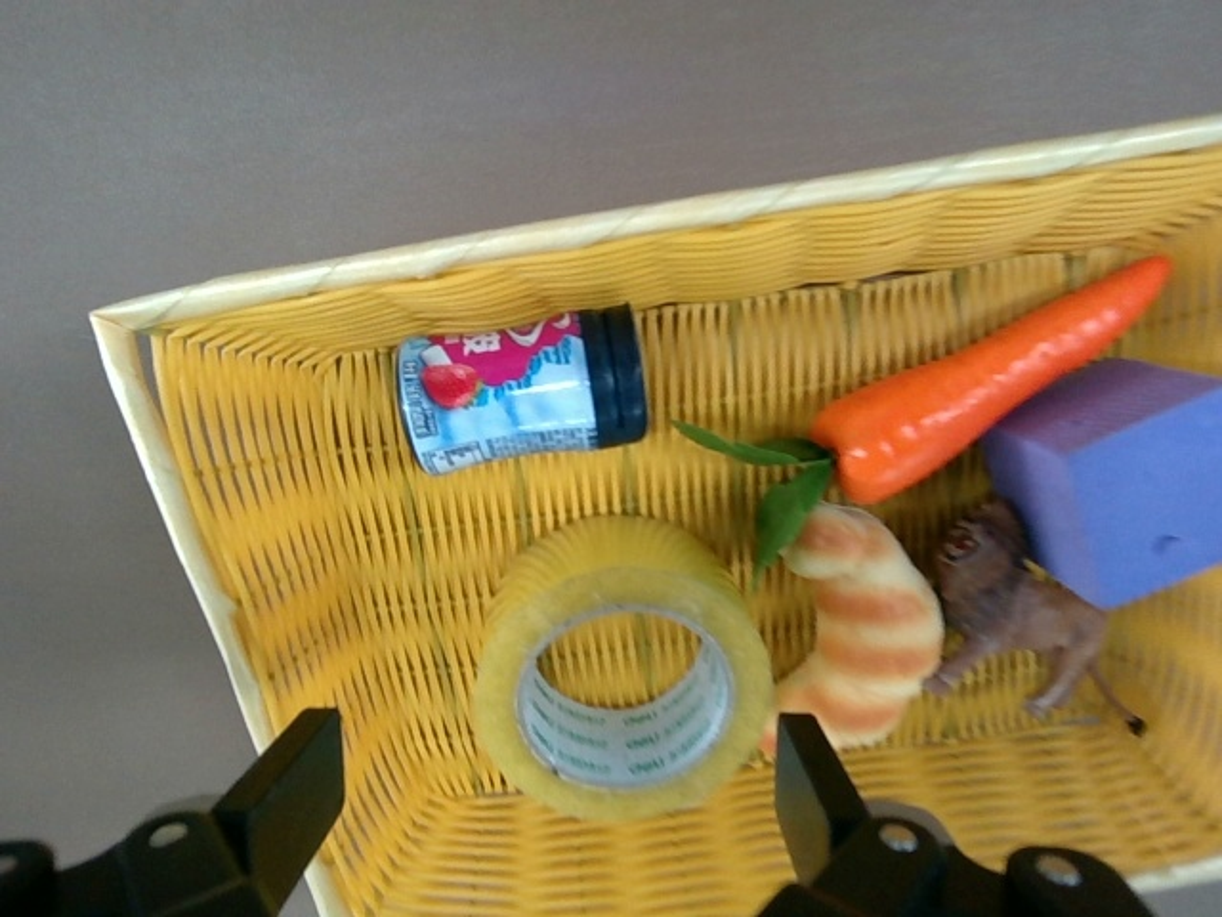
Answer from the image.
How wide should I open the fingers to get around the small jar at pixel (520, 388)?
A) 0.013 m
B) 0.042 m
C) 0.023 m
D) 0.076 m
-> B
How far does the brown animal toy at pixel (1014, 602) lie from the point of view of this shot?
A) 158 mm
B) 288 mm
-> B
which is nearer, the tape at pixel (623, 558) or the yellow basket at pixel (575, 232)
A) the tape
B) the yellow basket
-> B
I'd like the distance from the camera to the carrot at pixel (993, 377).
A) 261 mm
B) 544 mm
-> A
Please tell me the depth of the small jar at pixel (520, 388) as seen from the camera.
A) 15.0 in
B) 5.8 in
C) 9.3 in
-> C
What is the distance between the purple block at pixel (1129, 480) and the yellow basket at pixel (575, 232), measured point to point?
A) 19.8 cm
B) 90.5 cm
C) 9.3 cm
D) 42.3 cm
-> A
